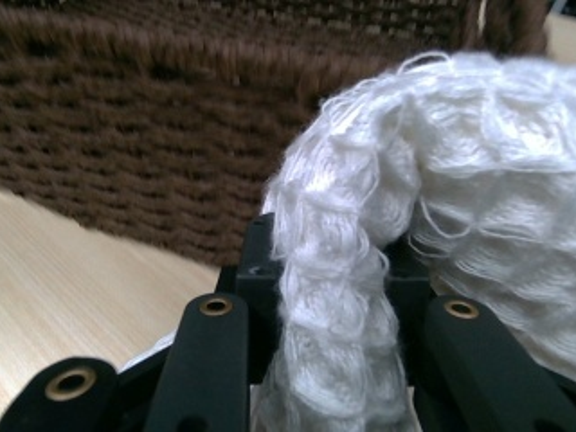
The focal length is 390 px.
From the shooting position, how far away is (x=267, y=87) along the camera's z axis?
4.63 inches

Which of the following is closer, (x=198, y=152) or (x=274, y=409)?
(x=274, y=409)

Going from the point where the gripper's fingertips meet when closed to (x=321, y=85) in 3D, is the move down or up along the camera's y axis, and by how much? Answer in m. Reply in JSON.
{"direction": "up", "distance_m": 0.039}

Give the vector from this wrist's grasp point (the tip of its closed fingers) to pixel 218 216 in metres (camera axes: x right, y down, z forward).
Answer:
(-0.036, -0.008, 0.056)

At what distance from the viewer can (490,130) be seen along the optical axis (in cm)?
7.2

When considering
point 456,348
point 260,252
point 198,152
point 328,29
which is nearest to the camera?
point 456,348

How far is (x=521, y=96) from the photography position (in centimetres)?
7.1

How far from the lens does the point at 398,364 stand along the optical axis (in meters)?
0.07

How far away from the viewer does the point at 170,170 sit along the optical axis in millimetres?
158

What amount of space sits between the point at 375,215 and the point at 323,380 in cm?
3.1

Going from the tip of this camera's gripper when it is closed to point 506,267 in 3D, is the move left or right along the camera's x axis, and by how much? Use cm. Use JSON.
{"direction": "right", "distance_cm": 3.9}

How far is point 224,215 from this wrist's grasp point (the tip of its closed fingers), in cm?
6.4

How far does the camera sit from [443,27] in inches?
12.95

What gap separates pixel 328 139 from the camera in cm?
7.3

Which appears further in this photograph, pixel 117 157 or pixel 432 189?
pixel 117 157

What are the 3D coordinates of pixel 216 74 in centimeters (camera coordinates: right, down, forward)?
(-2.2, -4.4, 12.0)

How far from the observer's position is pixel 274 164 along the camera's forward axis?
137 millimetres

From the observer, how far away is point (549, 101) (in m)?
0.07

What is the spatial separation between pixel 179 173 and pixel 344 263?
0.11 meters

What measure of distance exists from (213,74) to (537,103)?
87 mm

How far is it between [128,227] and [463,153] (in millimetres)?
175

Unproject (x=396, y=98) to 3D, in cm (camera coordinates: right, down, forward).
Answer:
(2.0, -2.1, 7.1)

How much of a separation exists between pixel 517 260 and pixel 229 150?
0.315ft

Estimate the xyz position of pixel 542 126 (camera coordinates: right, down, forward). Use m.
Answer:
(0.046, -0.016, 0.071)

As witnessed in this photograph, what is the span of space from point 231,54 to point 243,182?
0.05 metres

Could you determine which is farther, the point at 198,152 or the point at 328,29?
the point at 328,29

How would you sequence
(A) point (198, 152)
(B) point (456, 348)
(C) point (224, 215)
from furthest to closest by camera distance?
(C) point (224, 215), (A) point (198, 152), (B) point (456, 348)
